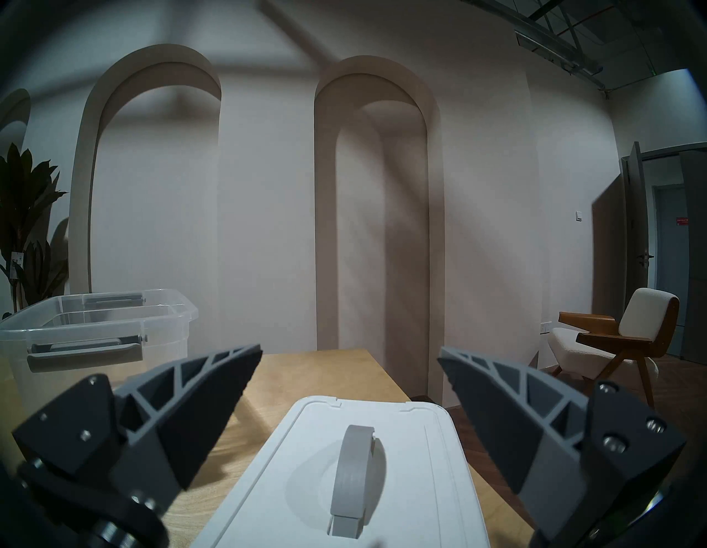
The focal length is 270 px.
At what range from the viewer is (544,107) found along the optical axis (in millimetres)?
2070

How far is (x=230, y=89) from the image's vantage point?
1277mm

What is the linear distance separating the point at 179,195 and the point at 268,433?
1.51 metres

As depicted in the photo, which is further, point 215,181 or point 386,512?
point 215,181

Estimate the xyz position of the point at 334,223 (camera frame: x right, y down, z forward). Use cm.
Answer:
(-9.2, -30.1, 163.3)

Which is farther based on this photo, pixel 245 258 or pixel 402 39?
pixel 402 39

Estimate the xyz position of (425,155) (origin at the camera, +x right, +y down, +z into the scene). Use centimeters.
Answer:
(51.3, -79.5, 176.5)

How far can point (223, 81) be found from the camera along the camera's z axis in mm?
1263

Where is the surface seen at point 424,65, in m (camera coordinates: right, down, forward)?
(0.473, -1.316, 1.541)

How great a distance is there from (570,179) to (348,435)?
296.7 cm

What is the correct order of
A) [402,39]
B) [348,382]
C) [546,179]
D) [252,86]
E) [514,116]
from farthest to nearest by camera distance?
[546,179]
[514,116]
[402,39]
[252,86]
[348,382]

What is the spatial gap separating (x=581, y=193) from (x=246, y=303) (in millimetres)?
2982

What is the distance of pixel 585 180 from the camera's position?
2220 mm

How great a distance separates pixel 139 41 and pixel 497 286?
2.66 meters

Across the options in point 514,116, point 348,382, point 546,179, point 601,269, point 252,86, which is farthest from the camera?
point 601,269

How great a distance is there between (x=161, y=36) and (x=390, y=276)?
1.99 meters

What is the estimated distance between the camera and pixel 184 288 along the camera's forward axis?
1.42 m

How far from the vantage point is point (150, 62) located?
1265mm

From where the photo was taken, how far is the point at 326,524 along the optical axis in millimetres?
178

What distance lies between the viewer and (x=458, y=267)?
64.57 inches

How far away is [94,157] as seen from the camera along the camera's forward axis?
125.3 cm

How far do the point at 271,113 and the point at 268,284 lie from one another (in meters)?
0.90

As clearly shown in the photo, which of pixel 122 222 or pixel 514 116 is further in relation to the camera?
pixel 514 116
